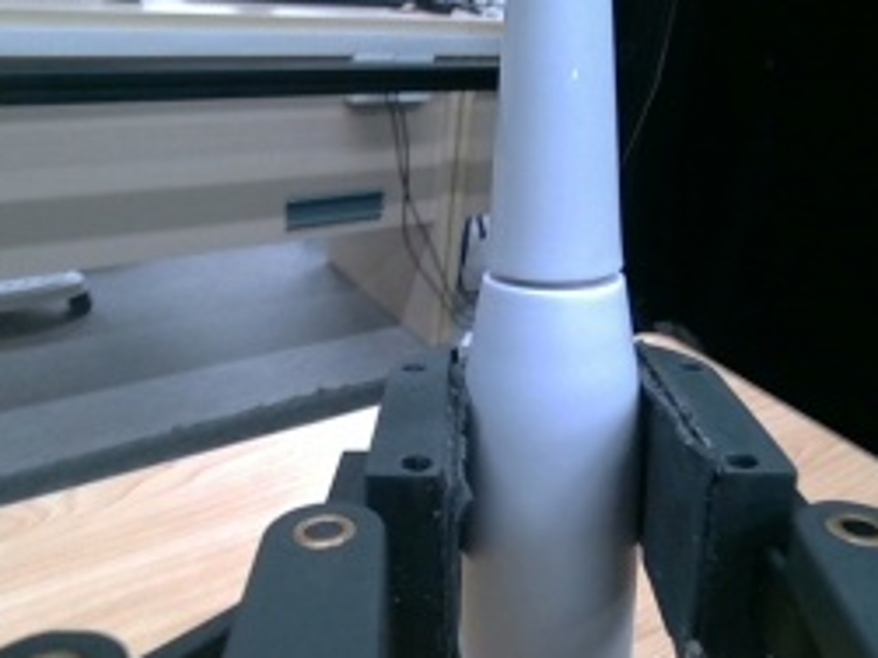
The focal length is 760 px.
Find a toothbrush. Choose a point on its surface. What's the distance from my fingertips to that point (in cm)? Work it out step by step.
Where the fingertips would meet: pixel (530, 418), depth: about 11.4 cm
Toothbrush: pixel (547, 526), depth: about 9.2 cm
Forward = object depth - fingertip depth = 9.2 - 11.4 = -2.2 cm
Right of the fingertips: about 0.0 cm
Down from the fingertips: about 1.2 cm
Total distance = sqrt(forward^2 + right^2 + down^2) = sqrt((-2.2)^2 + 0.0^2 + 1.2^2) = 2.5 cm
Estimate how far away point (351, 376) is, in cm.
165.0
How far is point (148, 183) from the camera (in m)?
1.286
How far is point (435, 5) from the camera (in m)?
1.519
